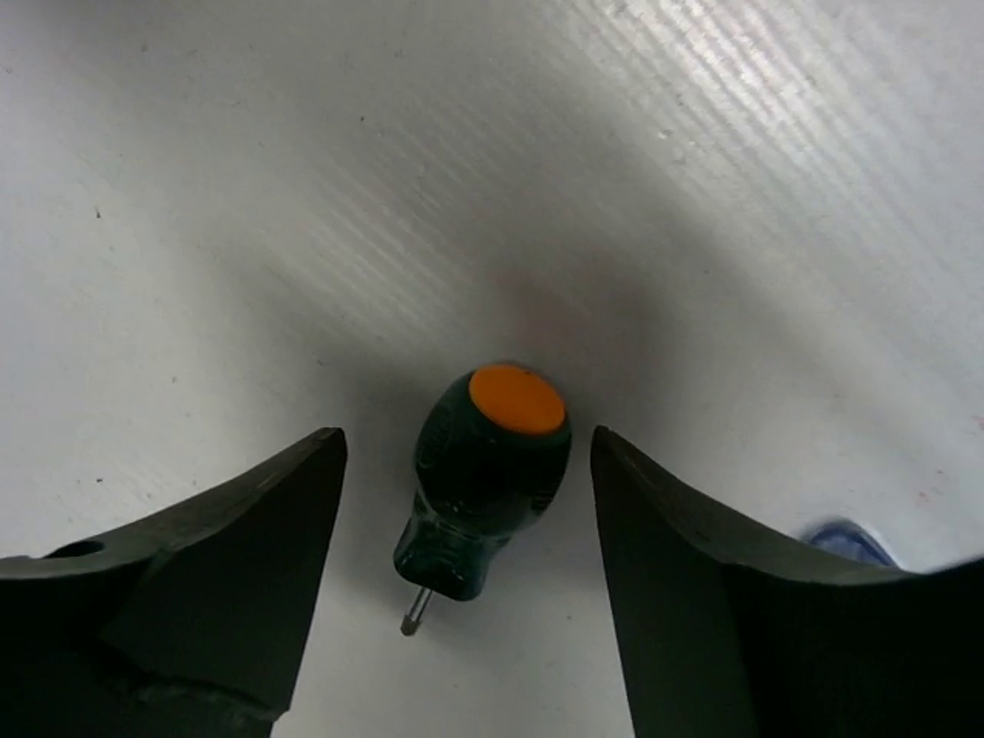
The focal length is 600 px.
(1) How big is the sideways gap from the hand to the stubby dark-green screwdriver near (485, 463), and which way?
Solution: Looks like 0.5 cm to the right.
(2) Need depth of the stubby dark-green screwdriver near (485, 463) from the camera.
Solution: Looks like 12.4 cm.
